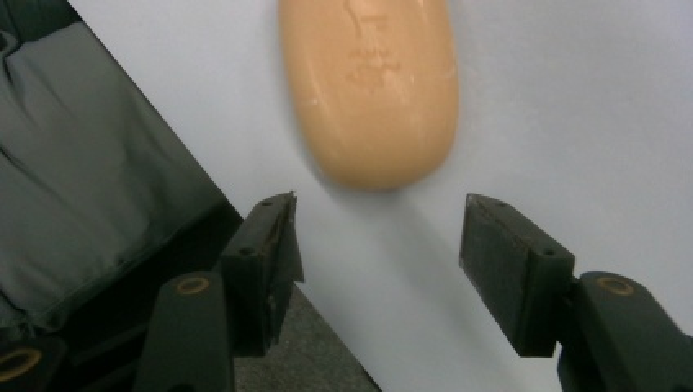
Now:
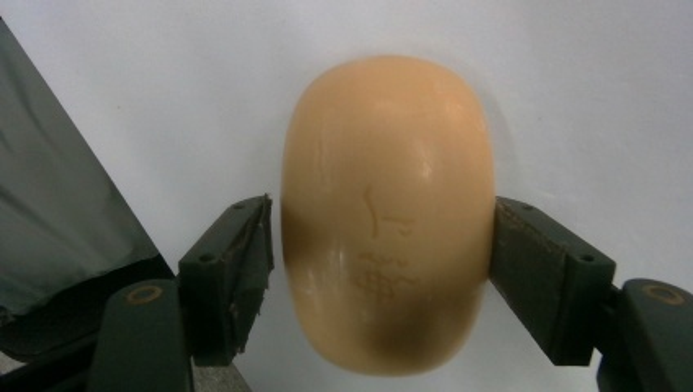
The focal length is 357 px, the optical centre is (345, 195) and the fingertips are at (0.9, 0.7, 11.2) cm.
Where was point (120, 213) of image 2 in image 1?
[135, 179]
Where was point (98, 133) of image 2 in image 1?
[126, 47]
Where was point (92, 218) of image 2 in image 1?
[109, 188]
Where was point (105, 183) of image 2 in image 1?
[121, 146]
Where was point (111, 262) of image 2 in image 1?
[129, 242]
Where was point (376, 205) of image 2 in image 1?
[355, 10]
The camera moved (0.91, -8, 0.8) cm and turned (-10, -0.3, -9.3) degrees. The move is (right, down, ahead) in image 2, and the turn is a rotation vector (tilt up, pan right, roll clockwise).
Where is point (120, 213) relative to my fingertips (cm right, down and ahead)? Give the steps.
Same point in image 1: (135, 179)
Lens distortion: small
Corrected for the turn = (135, 179) rotated by (10, 0.3, 9.3) degrees = (141, 81)
Disparity in y = 81 - 213 = -132 px
Pixels from centre = 81 - 195 = -114 px
Depth = (focal length * move down - pixels from centre * move ahead) / disparity = (357 * (-8) - (-114) * 0.8) / (-132) = (-2856 - (-91.2)) / (-132) = -2764.8 / (-132) = 20.9 cm
Right of the camera ~ -13.3 cm
Down from the camera ~ 1.0 cm
From the fingertips = (right, down, depth) - fingertips = (-13.3, 1.0, 20.9) - (0.9, 0.7, 11.2) = (-14.2, 0.3, 9.7) cm
Between the fingers? no
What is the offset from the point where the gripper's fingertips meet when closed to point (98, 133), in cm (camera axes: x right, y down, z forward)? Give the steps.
Same point in image 1: (126, 47)
Lens distortion: small
Corrected for the turn = (126, 47) rotated by (10, 0.3, 9.3) degrees = (141, -70)
Disparity in y = -70 - 133 = -203 px
Pixels from centre = -70 - 195 = -265 px
Depth = (focal length * move down - pixels from centre * move ahead) / disparity = (357 * (-8) - (-265) * 0.8) / (-203) = (-2856 - (-212)) / (-203) = -2644 / (-203) = 13.0 cm
Right of the camera = (x - centre x) * depth / focal length = (98 - 345) * 13.0 / 357 = -9.0 cm
Down from the camera = (y - centre y) * depth / focal length = (133 - 195) * 13.0 / 357 = -2.3 cm
From the fingertips = (right, down, depth) - fingertips = (-9.0, -2.3, 13.0) - (0.9, 0.7, 11.2) = (-9.9, -3.0, 1.8) cm
Between the fingers? no
